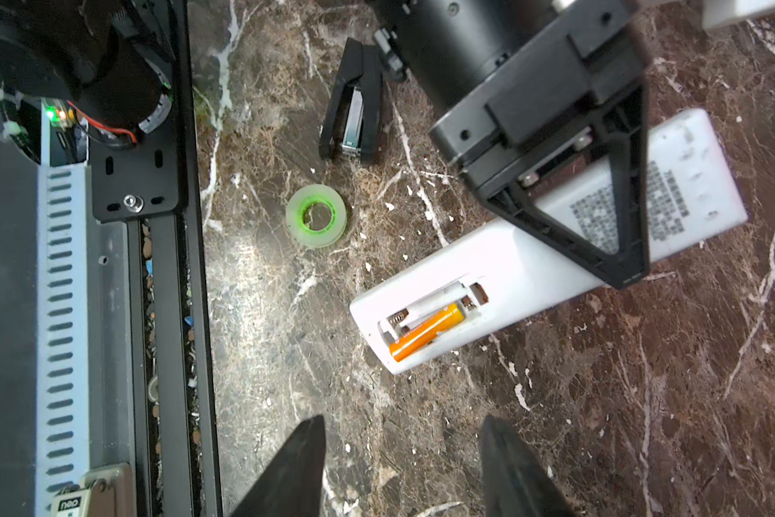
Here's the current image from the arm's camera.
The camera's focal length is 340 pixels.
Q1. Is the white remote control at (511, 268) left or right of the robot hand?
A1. Pretty sure it's right.

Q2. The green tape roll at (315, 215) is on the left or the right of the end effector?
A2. Left, no doubt.

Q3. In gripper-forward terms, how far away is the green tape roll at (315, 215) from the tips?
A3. 0.220m.

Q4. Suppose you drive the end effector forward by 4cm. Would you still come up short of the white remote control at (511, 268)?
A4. yep

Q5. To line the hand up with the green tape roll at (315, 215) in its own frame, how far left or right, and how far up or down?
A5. The gripper should go 0.073m to the left and 0.026m down.

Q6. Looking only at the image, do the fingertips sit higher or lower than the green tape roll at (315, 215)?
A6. In the image, the fingertips appear lower than the green tape roll at (315, 215).

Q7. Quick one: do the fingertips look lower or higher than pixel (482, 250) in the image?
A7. The fingertips are lower in the image.

